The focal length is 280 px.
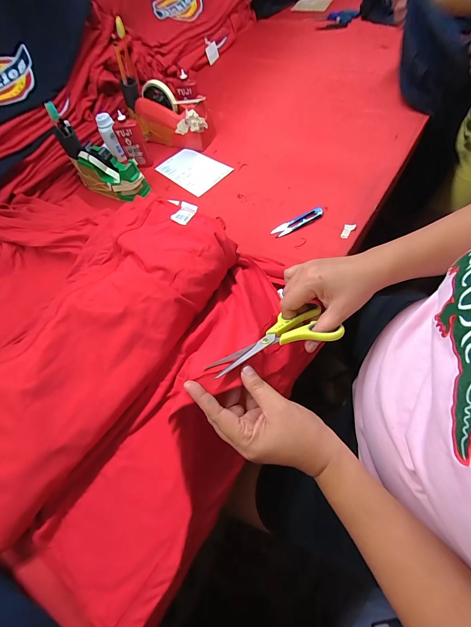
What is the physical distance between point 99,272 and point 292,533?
96.8 cm

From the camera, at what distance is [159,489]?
360 millimetres

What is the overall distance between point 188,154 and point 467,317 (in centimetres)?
69.1

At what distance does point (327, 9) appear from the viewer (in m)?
1.010

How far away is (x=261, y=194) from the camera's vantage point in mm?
602

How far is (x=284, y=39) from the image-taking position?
0.958 m

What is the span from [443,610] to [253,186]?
0.654 meters

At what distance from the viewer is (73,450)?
0.347 metres

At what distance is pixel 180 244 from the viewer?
1.428ft

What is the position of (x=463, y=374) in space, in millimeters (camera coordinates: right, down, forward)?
(175, 47, 217)

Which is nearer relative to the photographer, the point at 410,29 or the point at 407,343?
the point at 407,343

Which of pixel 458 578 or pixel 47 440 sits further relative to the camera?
pixel 47 440

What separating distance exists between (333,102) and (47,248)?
0.786 metres

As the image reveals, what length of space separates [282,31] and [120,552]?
144.0 cm

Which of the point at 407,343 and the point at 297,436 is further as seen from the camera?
the point at 407,343

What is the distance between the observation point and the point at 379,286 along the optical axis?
0.361 m

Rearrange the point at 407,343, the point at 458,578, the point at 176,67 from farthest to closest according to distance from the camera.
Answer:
the point at 176,67 > the point at 407,343 > the point at 458,578

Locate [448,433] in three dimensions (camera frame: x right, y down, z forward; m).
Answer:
(0.157, 0.089, 0.209)

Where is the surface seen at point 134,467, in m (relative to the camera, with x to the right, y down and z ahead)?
(-0.135, 0.206, 0.377)

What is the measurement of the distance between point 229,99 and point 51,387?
85.4 centimetres

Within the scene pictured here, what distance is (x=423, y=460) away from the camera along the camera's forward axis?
233 millimetres

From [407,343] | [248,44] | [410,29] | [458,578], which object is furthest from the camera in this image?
[248,44]

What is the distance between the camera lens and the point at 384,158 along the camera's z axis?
0.613 meters
